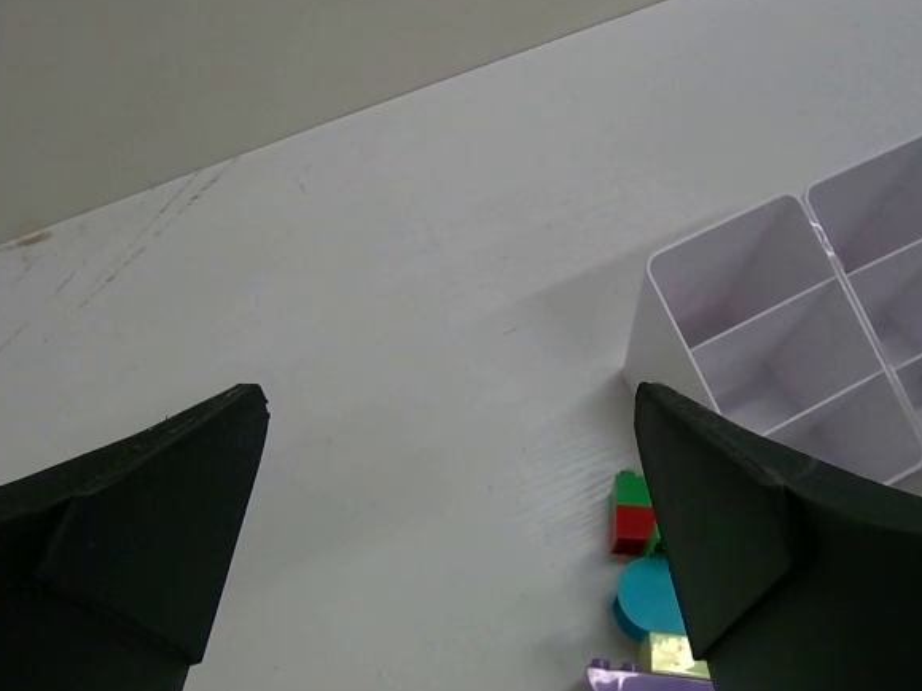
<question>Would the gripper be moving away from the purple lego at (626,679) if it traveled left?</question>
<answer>yes</answer>
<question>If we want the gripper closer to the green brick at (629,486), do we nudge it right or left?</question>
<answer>right</answer>
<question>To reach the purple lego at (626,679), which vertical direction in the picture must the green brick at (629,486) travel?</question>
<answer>down</answer>
